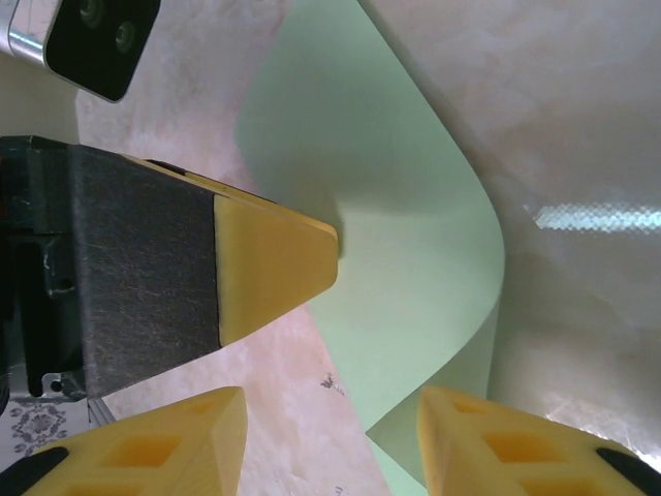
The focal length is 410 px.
How far from the camera would you say the spot at pixel (499, 123) is?

11.3cm

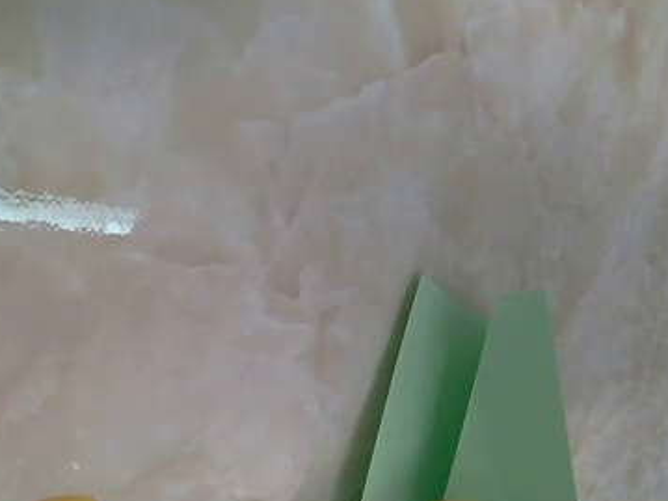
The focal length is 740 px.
How far from the camera would you say the spot at pixel (162, 328) is?

16.3cm

